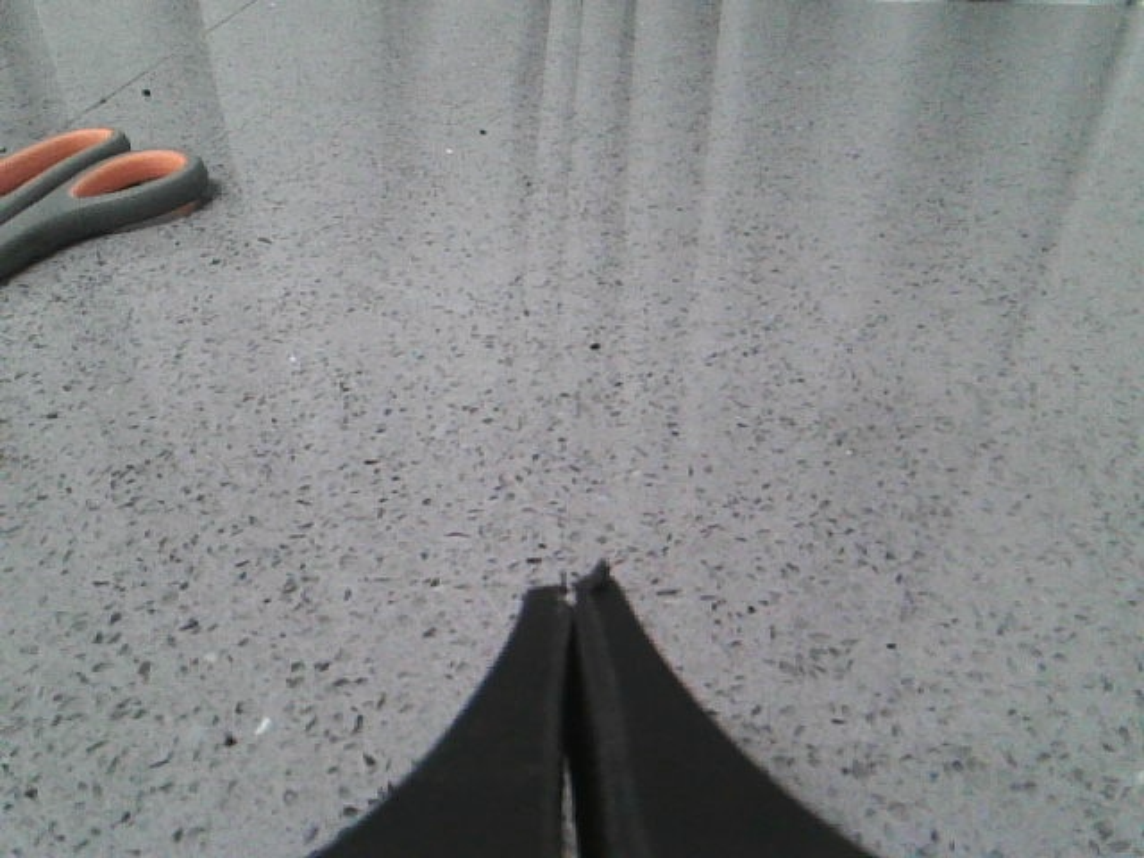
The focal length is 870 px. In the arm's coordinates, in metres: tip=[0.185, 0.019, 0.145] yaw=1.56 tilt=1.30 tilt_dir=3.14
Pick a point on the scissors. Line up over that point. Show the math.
Scissors: at (74, 186)
Going straight down, the gripper lands at: (595, 811)
Offset right in the picture ≈ -0.173 m
Offset up in the picture ≈ 0.225 m
Picture right, in the arm's axes = (cos(yaw), sin(yaw)) = (cos(1.56), sin(1.56)) = (0.011, 1.000)
Picture up, in the arm's axes = (-sin(yaw), cos(yaw)) = (-1.000, 0.011)
Move = offset right · picture right + offset up · picture up = -0.173 · (0.011, 1.000) + 0.225 · (-1.000, 0.011) = (-0.227, -0.171) m
Goal = tip + move = (0.185, 0.019) + (-0.227, -0.171) = (-0.042, -0.152) m
Length of the move = √((-0.227)² + (-0.171)²) = 0.284 m
Lined up before moving (within 0.02 m)? 0.284 ≥ 0.02, so no
